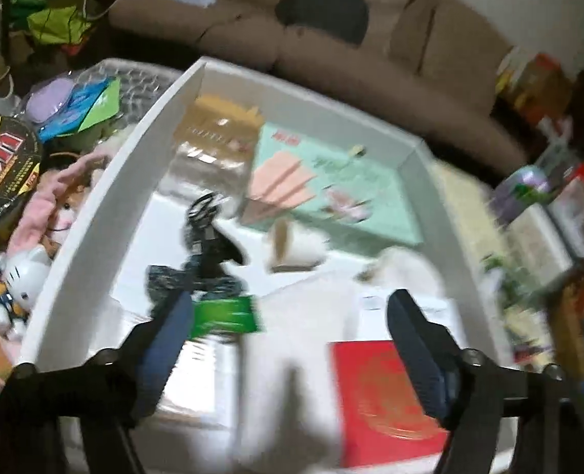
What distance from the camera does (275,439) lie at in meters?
0.170

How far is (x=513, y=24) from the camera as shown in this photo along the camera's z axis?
1.315 m

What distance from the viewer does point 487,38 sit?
1210 millimetres

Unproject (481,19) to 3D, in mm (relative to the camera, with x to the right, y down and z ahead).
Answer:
(1050, -1158, 1182)

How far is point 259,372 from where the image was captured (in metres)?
0.199

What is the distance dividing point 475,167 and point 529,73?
4.013 feet

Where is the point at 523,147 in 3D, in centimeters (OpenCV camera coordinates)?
(119.0, -43.3, 125.4)

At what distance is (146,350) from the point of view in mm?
75

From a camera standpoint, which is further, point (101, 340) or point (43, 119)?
point (43, 119)

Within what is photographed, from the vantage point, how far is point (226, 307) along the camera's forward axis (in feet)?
0.726

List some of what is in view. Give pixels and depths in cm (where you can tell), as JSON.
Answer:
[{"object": "red envelope", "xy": [384, 392], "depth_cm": 18.9}, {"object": "green packet", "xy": [228, 315], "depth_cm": 21.8}, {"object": "dark hair tie", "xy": [183, 277]}, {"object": "white box", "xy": [110, 199], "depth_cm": 16.6}, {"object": "paper cup", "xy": [295, 245], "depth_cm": 28.0}, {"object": "Hello Kitty toy", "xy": [24, 275], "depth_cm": 13.8}]

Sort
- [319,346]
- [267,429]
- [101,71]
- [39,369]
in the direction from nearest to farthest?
[39,369]
[267,429]
[319,346]
[101,71]

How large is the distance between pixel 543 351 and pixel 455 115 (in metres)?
1.028

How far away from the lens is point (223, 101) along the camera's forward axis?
34.6cm

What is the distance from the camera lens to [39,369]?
9.3cm

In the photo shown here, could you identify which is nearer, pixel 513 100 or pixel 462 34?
pixel 462 34

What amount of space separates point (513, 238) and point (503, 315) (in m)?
0.225

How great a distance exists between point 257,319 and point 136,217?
0.135m
